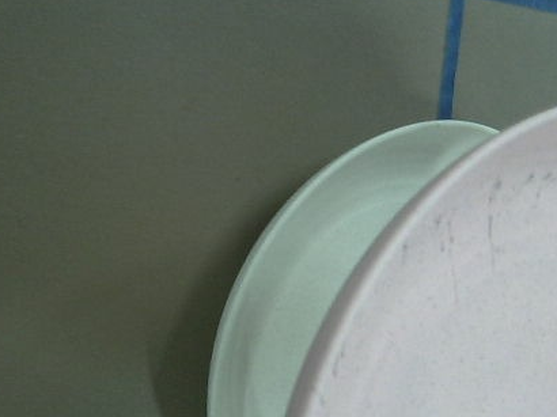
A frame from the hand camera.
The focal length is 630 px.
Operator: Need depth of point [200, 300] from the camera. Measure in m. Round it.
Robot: 0.26 m.
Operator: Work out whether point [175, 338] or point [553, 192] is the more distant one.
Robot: Point [175, 338].
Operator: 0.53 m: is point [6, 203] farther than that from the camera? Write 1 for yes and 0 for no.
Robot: 0
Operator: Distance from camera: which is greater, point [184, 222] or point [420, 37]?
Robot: Point [420, 37].
